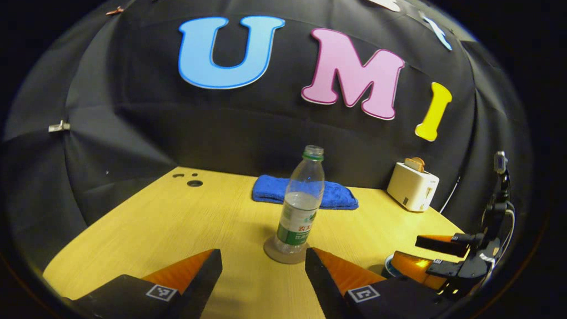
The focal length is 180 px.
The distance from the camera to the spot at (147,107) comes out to 35.5 cm.
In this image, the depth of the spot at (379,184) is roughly 55.2 cm.
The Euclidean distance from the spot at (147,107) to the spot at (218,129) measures 22.3 cm.
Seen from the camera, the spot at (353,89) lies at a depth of 39.3 cm.
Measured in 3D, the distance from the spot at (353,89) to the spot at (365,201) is 35.4 cm.
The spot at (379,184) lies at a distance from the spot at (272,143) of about 40.5 cm.
